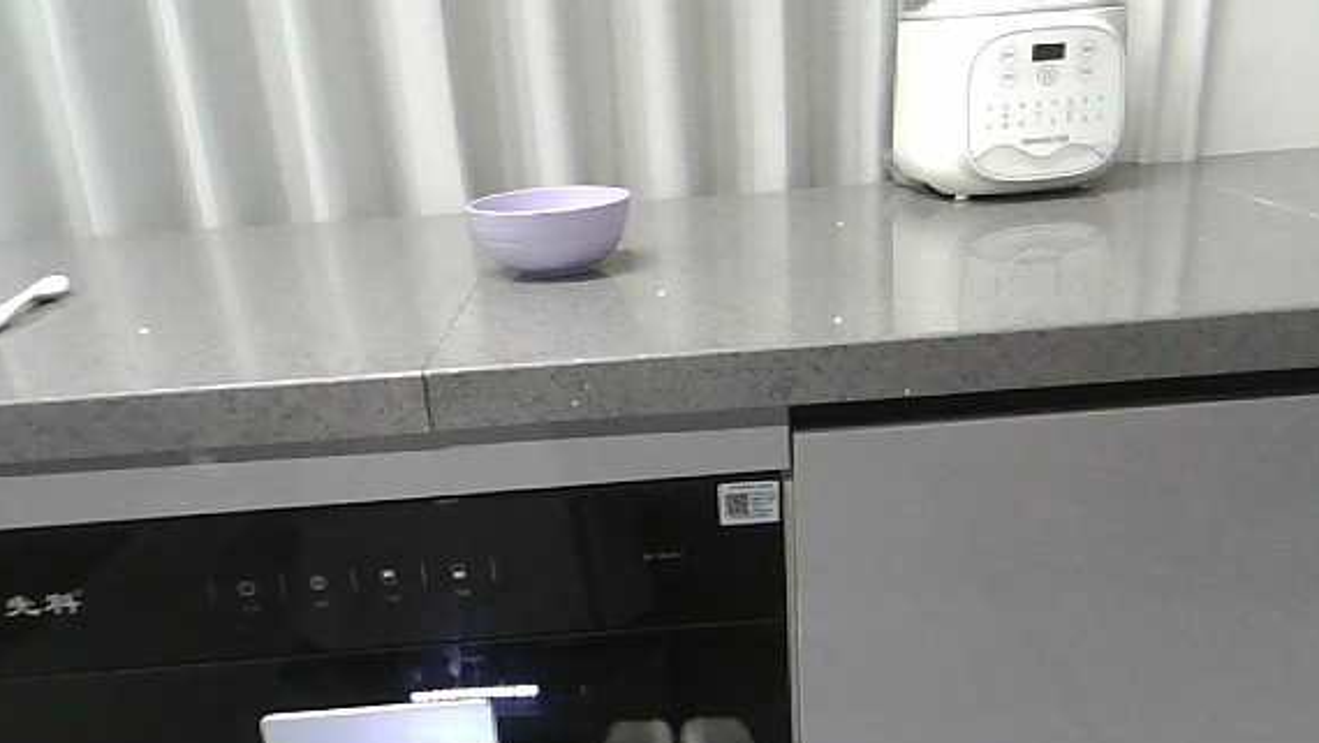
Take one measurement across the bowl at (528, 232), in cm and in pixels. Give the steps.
True size ≈ 11.3 cm
Endpoints: (477, 236), (622, 227)
Size in pixels = √((622 - 477)² + (236 - 227)²) = 145 px
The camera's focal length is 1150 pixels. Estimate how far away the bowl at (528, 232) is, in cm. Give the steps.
Depth = focal length × true size / size in pixels = 1150 × 11.3 / 145 = 89.6 cm
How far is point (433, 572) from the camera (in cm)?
77.1
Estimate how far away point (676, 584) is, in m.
0.793
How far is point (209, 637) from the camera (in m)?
0.784
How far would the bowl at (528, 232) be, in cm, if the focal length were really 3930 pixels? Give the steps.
Depth = focal length × true size / size in pixels = 3930 × 11.3 / 145 = 306.3 cm
